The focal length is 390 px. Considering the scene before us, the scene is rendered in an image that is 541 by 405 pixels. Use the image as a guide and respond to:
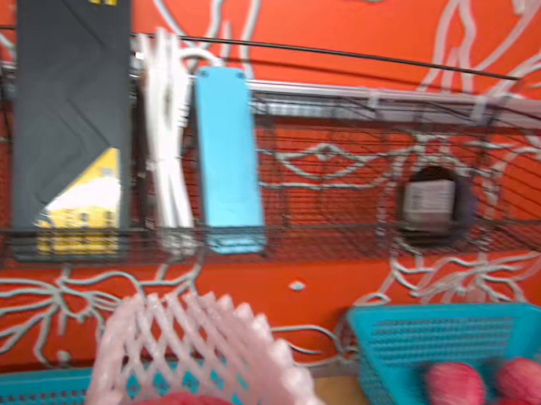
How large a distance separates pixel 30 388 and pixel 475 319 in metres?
0.64

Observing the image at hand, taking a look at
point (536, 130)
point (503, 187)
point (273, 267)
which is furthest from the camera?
point (503, 187)

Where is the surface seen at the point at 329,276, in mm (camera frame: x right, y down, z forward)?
(82, 103, 590)

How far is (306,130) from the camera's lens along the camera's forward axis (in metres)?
0.48

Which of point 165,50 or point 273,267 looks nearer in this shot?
point 165,50

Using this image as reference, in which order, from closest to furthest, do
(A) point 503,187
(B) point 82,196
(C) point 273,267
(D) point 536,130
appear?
(B) point 82,196, (C) point 273,267, (D) point 536,130, (A) point 503,187

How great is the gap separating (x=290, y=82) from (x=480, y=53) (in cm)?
25.6

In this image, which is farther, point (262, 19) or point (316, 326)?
point (316, 326)

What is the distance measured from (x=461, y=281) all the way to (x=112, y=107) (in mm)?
614

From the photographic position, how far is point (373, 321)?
1.979 ft

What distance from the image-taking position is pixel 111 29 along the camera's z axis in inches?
12.12

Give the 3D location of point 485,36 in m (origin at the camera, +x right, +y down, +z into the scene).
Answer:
(0.255, -0.188, 0.521)

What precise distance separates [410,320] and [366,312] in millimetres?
77

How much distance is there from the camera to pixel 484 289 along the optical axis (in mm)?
715

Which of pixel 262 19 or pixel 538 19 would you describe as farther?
pixel 538 19

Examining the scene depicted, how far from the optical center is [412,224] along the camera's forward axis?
1.412 ft

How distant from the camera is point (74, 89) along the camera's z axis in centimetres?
29.4

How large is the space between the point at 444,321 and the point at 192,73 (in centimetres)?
51.7

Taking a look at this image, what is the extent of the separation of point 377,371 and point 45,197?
42.4cm

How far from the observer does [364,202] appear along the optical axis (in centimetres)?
55.1

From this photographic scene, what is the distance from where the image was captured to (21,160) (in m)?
0.28

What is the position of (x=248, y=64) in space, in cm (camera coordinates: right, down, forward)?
(-2.7, -14.0, 42.8)

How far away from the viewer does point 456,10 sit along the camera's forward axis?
0.49 m
